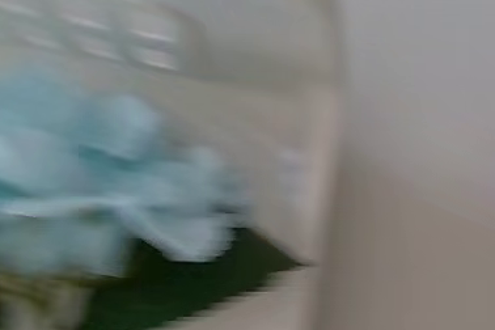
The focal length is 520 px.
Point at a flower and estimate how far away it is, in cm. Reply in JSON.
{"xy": [66, 177], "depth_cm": 17.6}
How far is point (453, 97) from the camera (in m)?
0.292
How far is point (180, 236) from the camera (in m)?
0.194
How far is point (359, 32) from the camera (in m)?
0.280
